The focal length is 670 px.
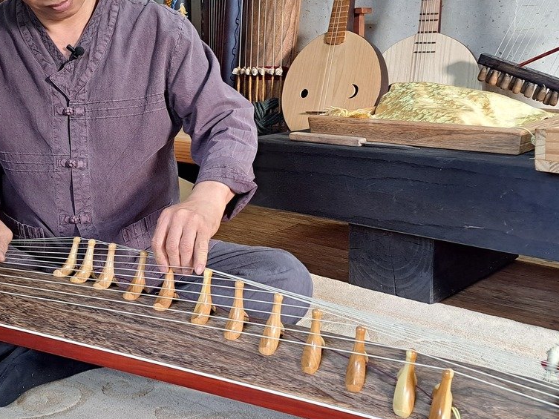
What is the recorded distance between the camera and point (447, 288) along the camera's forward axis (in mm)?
1879

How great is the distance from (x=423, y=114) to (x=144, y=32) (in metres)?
0.82

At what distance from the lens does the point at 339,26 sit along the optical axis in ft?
7.81

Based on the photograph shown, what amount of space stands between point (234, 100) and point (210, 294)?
0.53 meters

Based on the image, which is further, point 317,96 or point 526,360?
point 317,96

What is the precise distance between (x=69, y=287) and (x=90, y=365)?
1.16 feet

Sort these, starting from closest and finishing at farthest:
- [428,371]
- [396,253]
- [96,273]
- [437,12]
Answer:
[428,371]
[96,273]
[396,253]
[437,12]

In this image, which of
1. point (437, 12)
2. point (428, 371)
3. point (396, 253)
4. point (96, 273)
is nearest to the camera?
point (428, 371)

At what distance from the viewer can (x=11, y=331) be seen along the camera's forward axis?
3.36 ft

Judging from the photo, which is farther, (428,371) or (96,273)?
(96,273)

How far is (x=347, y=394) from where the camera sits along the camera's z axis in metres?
0.84

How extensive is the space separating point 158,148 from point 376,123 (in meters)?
0.67

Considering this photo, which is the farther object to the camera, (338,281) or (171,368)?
(338,281)

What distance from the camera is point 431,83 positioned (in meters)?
1.96

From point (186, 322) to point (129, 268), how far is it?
0.77ft

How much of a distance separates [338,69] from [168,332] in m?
1.58

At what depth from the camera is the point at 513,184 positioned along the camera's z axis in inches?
61.0

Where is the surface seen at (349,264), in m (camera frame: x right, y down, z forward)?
(0.19, 0.15, 1.95)

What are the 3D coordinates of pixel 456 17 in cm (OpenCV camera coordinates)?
(64, -70, 247)

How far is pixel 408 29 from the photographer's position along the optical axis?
2.57m

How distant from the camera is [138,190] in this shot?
1.42 meters

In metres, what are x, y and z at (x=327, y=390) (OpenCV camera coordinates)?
(0.06, 0.22, 0.85)

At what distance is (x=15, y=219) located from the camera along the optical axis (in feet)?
4.65
